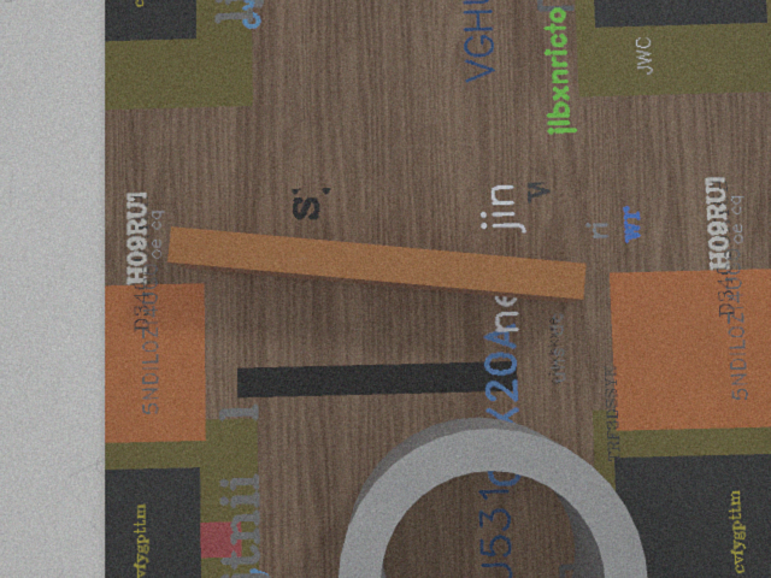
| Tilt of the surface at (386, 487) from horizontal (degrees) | 0 |
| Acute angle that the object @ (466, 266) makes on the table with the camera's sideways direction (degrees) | 5 |
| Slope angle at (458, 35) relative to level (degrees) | 0 |
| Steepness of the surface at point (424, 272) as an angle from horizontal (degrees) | 0 |
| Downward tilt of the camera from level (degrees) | 86 |
